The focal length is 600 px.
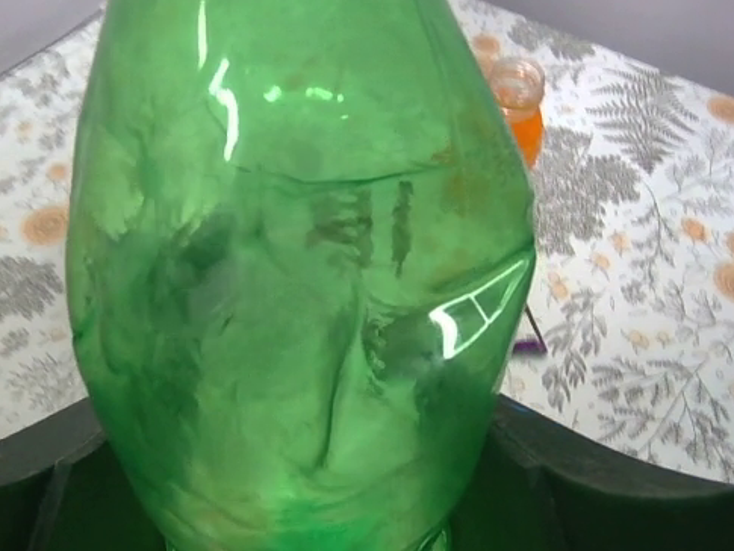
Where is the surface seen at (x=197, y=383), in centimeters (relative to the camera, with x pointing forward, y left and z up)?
(6.1, 1.8, -1.1)

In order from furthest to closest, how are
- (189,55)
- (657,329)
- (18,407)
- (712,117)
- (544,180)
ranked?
1. (712,117)
2. (544,180)
3. (657,329)
4. (18,407)
5. (189,55)

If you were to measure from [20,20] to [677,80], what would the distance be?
0.66 m

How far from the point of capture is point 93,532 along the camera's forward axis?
0.260 feet

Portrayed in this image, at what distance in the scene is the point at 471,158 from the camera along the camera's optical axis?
2.76 inches

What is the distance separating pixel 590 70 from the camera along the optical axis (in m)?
0.62

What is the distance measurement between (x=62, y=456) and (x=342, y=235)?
51mm

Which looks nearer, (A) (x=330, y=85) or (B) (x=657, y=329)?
(A) (x=330, y=85)

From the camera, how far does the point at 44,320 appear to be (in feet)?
1.28

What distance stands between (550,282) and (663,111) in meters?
0.26

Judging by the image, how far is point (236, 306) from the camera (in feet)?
0.20

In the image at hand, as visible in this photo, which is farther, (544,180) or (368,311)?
(544,180)

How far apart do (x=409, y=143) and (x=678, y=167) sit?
1.822ft

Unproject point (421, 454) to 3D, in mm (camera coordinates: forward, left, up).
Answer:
(70, -6, -21)

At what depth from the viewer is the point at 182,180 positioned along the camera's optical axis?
0.06 metres

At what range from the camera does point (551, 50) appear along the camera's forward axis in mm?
632

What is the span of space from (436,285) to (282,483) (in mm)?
27

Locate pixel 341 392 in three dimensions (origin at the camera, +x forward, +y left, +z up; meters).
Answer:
(0.062, 0.003, -0.012)

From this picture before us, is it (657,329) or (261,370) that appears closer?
(261,370)

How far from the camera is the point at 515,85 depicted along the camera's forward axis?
41.6 cm

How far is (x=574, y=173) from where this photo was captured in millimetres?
527

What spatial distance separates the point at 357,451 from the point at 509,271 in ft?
0.09

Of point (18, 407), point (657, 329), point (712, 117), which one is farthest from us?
point (712, 117)
